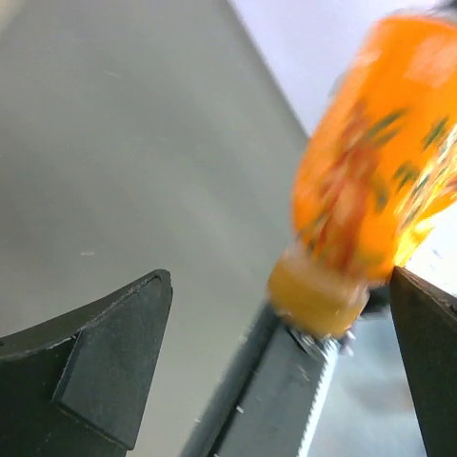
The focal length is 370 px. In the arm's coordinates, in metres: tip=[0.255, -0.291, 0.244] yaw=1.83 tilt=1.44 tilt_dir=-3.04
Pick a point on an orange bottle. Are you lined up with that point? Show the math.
Orange bottle: at (436, 85)
Going straight down, the gripper lands at: (277, 276)
Gap right in the image ≈ -0.020 m, ignoring height (the point only appears right of the landing spot because of the viewpoint)
Gap up in the image ≈ 0.032 m
Image right, in the arm's axes = (cos(yaw), sin(yaw)) = (cos(1.83), sin(1.83)) = (-0.256, 0.967)
Image up, in the arm's axes = (-sin(yaw), cos(yaw)) = (-0.967, -0.256)
Move = gap right · image right + gap up · image up = -0.020 · (-0.256, 0.967) + 0.032 · (-0.967, -0.256) = (-0.026, -0.028) m
Goal = tip + move = (0.255, -0.291) + (-0.026, -0.028) = (0.229, -0.319) m
Length of the move = √((-0.026)² + (-0.028)²) = 0.038 m
Lined up (within 0.02 m)? 0.038 ≥ 0.02, so no
